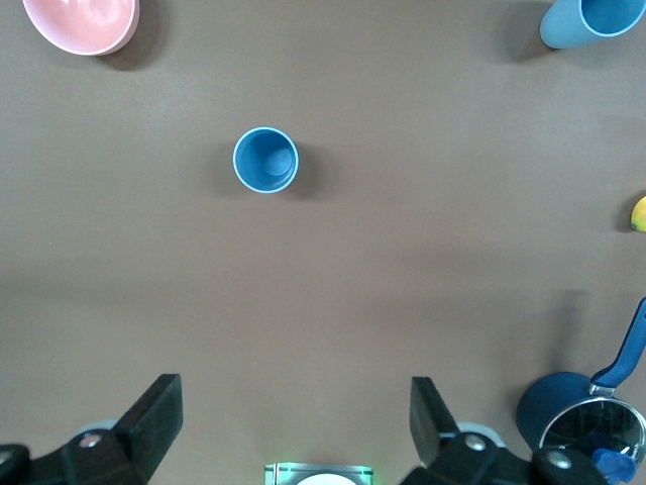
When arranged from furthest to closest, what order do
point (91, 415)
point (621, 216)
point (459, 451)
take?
point (91, 415) → point (621, 216) → point (459, 451)

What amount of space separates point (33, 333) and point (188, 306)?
0.862 feet

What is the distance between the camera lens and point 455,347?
649 millimetres

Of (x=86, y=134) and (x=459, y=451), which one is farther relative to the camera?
(x=86, y=134)

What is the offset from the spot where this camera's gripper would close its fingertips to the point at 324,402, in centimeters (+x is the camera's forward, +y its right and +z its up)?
(50.8, 0.9, -21.3)

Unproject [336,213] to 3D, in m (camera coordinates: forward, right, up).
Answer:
(0.594, 0.017, 0.046)

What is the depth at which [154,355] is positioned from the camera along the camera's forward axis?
25.45 inches

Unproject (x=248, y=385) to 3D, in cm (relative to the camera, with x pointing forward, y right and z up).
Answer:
(66.2, -13.0, -24.0)

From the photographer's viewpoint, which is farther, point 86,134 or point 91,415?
point 91,415

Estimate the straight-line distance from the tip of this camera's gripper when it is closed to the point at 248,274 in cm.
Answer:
46.4

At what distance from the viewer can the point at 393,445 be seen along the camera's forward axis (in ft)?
2.279

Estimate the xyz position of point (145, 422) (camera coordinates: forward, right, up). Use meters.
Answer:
(0.120, -0.056, -0.055)

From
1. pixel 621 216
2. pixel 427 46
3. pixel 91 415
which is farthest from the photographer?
pixel 91 415

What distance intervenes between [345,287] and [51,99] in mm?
507

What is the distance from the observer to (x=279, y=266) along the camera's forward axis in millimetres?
612

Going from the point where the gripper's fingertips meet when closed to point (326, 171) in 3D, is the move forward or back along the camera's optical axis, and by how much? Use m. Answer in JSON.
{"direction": "forward", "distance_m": 0.415}

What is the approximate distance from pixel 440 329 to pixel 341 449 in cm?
28.2

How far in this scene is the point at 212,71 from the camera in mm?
543

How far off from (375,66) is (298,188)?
0.203 meters

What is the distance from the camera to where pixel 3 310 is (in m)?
0.624

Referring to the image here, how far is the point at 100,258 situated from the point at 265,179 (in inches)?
11.64

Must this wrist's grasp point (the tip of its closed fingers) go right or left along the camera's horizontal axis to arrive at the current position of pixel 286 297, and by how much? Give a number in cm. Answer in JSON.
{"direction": "left", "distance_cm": 5.2}

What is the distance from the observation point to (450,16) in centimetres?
53.0

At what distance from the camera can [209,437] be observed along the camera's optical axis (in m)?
0.686

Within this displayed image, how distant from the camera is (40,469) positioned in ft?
0.330

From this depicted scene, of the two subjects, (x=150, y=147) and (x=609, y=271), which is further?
(x=609, y=271)

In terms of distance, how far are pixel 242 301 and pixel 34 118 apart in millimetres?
400
